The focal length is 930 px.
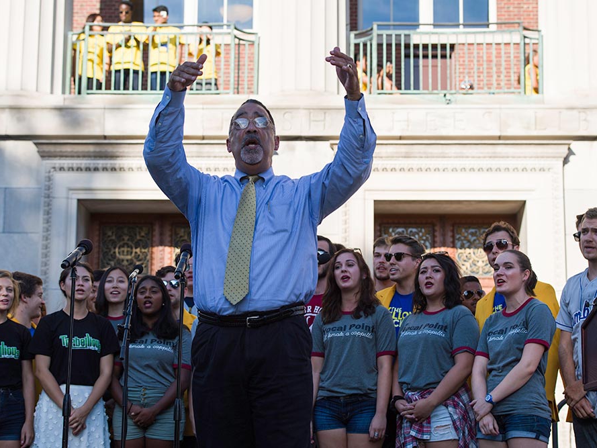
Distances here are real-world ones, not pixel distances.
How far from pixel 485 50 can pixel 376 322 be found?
6631mm

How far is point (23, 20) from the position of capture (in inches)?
449

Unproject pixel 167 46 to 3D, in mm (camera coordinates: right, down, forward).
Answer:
(-1684, -2280, 12021)

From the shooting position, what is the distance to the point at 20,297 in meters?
7.73

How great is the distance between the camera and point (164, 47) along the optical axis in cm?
1208

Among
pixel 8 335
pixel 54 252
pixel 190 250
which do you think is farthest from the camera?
pixel 54 252

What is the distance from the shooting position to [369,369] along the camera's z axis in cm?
635

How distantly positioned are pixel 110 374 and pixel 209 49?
6.11 metres

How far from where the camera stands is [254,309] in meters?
3.79

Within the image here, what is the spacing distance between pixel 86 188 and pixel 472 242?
4844 millimetres

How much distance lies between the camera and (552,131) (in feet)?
35.9

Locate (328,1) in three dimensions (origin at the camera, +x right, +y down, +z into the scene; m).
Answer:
(0.37, -2.71, 11.40)

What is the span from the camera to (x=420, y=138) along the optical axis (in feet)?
36.3

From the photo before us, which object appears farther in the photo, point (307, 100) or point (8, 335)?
point (307, 100)

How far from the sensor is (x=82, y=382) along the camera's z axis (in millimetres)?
6939

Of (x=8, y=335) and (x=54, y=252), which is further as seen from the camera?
(x=54, y=252)

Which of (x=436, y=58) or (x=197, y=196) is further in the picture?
(x=436, y=58)

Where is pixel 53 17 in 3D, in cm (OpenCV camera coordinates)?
(-305, -257, 1163)

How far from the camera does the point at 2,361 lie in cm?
696

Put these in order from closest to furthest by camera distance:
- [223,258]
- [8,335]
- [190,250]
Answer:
[223,258] < [190,250] < [8,335]

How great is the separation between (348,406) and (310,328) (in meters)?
0.93

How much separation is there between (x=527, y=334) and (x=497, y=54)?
7.50m

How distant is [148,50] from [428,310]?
24.8ft
